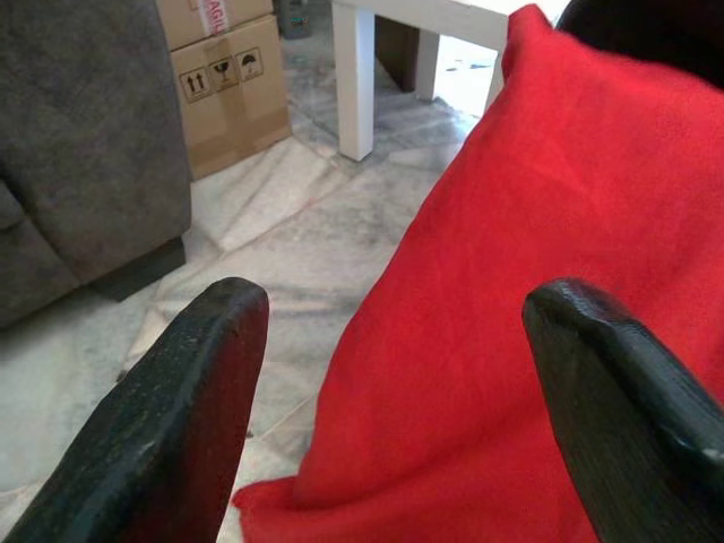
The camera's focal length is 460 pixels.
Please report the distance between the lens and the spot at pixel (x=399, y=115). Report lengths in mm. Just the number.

1023

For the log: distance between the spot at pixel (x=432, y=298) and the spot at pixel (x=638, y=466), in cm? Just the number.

23.6

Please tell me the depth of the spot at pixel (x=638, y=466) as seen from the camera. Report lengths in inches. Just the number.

2.4

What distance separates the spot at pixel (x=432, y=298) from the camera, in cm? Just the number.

29.8

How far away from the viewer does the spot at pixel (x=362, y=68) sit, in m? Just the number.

0.783

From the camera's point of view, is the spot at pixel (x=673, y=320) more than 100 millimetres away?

Yes

